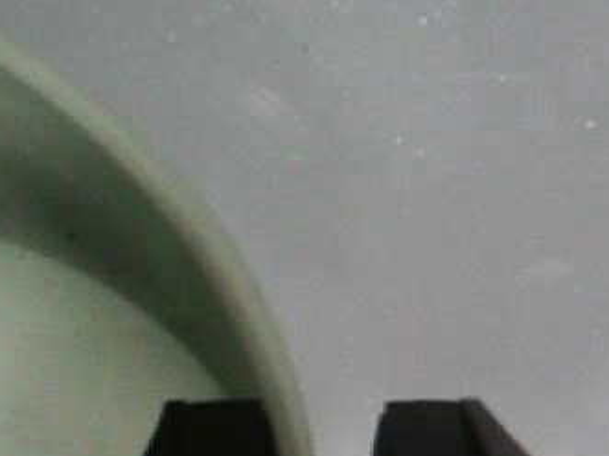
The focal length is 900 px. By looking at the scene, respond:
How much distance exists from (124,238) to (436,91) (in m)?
0.06

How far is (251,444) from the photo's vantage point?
10.2 centimetres

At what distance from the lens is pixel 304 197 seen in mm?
154

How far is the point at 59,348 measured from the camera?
0.509 feet

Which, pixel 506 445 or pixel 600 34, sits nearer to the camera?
pixel 506 445

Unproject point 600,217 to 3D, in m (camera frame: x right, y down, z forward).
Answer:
(0.048, -0.002, 0.147)

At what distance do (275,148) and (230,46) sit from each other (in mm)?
19

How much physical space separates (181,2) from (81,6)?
1.8 cm

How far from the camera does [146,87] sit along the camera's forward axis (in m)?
0.15

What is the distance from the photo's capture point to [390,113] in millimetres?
150

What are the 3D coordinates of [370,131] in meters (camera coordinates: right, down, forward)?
(0.011, -0.016, 0.151)

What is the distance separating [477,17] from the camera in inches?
5.77

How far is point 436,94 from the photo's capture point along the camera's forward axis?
0.15 m

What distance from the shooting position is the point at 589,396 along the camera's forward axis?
151mm

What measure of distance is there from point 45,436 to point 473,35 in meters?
0.10

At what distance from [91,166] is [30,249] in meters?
0.02

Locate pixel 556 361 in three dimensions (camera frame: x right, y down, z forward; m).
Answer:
(0.042, 0.022, 0.151)

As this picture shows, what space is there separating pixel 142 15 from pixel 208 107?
0.063 ft

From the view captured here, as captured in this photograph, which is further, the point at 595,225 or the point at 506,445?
the point at 595,225

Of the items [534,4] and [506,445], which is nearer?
[506,445]

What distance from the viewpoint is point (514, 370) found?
0.15m
